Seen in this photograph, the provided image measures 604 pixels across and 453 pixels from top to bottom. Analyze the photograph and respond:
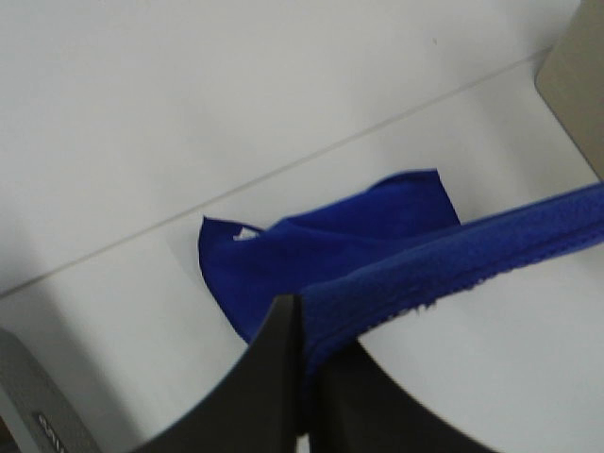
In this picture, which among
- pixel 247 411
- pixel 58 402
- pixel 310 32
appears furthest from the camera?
pixel 310 32

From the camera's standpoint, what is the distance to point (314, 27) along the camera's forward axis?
566mm

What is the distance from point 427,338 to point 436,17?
38.2cm

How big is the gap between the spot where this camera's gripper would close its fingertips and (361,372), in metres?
0.04

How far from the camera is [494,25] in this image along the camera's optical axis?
0.57 meters

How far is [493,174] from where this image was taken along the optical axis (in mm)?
492

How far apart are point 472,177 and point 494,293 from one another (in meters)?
0.12

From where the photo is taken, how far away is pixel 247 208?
1.552 ft

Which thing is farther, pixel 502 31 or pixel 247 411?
pixel 502 31

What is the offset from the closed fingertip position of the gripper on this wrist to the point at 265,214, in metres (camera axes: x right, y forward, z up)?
(-0.035, 0.350, 0.023)

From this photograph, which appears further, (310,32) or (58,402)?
(310,32)

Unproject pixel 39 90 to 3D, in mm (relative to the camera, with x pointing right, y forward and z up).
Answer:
(-292, 526, 129)

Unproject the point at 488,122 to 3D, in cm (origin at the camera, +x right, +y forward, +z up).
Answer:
(20.8, 51.8, 9.2)

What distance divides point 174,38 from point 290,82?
0.502 ft

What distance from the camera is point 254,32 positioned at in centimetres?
56.2

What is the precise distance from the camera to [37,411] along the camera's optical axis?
0.36 metres

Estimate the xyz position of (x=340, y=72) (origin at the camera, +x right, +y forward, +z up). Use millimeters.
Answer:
(46, 539, 154)

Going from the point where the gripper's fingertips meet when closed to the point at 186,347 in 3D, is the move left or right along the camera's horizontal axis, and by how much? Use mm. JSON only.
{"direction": "left", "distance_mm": 105}

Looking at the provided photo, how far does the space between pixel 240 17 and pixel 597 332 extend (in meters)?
0.52

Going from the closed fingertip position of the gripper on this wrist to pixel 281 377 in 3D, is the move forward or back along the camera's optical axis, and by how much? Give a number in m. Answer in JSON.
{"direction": "back", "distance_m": 0.042}

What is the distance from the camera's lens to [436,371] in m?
0.45

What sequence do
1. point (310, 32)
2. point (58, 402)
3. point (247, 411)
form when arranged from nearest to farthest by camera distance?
point (247, 411) < point (58, 402) < point (310, 32)

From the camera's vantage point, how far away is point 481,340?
463 millimetres

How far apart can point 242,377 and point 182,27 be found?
559 millimetres

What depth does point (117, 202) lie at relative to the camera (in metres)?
0.47

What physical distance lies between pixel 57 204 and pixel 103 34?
220 mm

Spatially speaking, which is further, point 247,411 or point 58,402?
point 58,402
